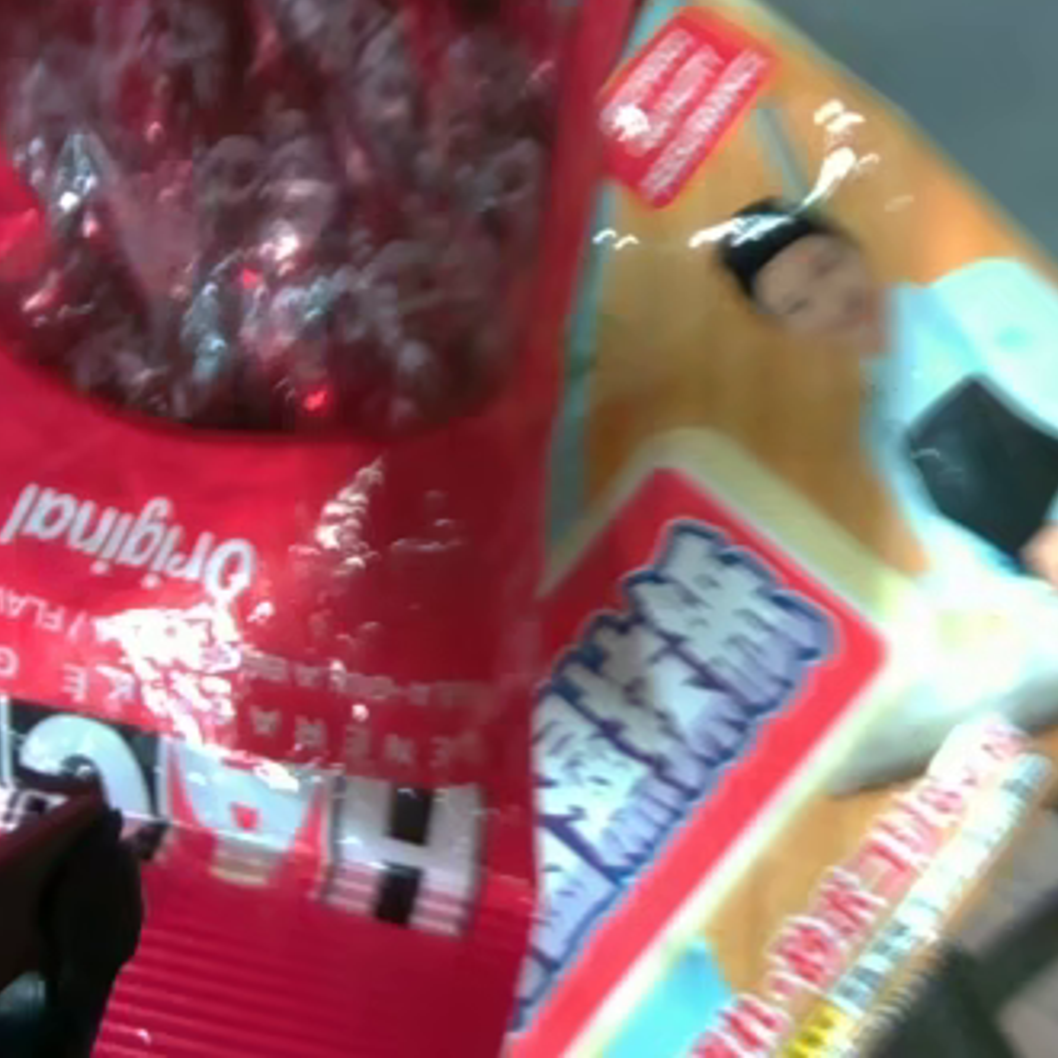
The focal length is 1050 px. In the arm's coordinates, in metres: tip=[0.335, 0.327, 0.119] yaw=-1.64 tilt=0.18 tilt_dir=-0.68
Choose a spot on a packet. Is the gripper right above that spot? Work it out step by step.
Packet: at (899, 498)
Going straight down, the gripper lands at: (611, 605)
Offset right in the picture ≈ 0.041 m
Offset up in the picture ≈ 0.013 m
Picture right, in the arm's axes = (cos(yaw), sin(yaw)) = (cos(-1.64), sin(-1.64)) = (-0.069, -0.998)
Picture up, in the arm's axes = (-sin(yaw), cos(yaw)) = (0.998, -0.069)
Move = offset right · picture right + offset up · picture up = 0.041 · (-0.069, -0.998) + 0.013 · (0.998, -0.069) = (0.010, -0.042) m
Goal = tip + move = (0.335, 0.327) + (0.010, -0.042) = (0.345, 0.285) m
Distance to move = √(0.010² + (-0.042)²) = 0.043 m
Lined up (within 0.02 m)? 0.043 ≥ 0.02, so no
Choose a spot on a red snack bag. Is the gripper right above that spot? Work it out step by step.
Red snack bag: at (145, 556)
Going straight down, the gripper lands at: (611, 605)
Offset right in the picture ≈ -0.055 m
Offset up in the picture ≈ 0.015 m
Picture right, in the arm's axes = (cos(yaw), sin(yaw)) = (cos(-1.64), sin(-1.64)) = (-0.069, -0.998)
Picture up, in the arm's axes = (-sin(yaw), cos(yaw)) = (0.998, -0.069)
Move = offset right · picture right + offset up · picture up = -0.055 · (-0.069, -0.998) + 0.015 · (0.998, -0.069) = (0.019, 0.054) m
Goal = tip + move = (0.335, 0.327) + (0.019, 0.054) = (0.354, 0.381) m
Distance to move = √(0.019² + 0.054²) = 0.057 m
Lined up (within 0.02 m)? 0.057 ≥ 0.02, so no
